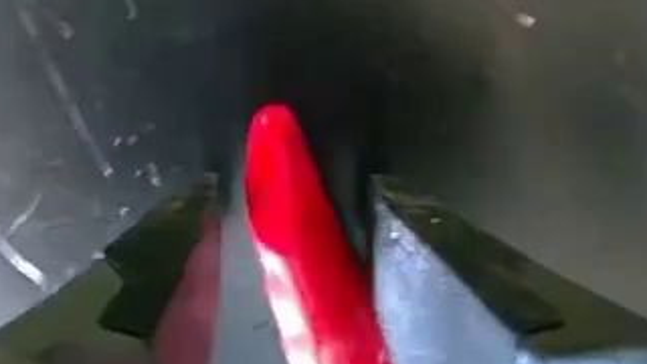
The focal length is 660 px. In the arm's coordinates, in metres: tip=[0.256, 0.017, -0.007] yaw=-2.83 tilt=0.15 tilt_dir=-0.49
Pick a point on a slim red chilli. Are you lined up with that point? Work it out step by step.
Slim red chilli: at (306, 265)
Spot straight below the gripper: (301, 208)
Gap right in the image ≈ 0.001 m
Gap up in the image ≈ -0.003 m
Image right, in the arm's axes = (cos(yaw), sin(yaw)) = (cos(-2.83), sin(-2.83)) = (-0.952, -0.307)
Image up, in the arm's axes = (-sin(yaw), cos(yaw)) = (0.307, -0.952)
Move = gap right × image right + gap up × image up = 0.001 × (-0.952, -0.307) + (-0.003) × (0.307, -0.952) = (-0.002, 0.003) m
Target = tip + move = (0.256, 0.017) + (-0.002, 0.003) = (0.254, 0.020) m
Distance to move = √((-0.002)² + 0.003²) = 0.004 m
Lined up (within 0.02 m)? 0.004 < 0.02, so yes
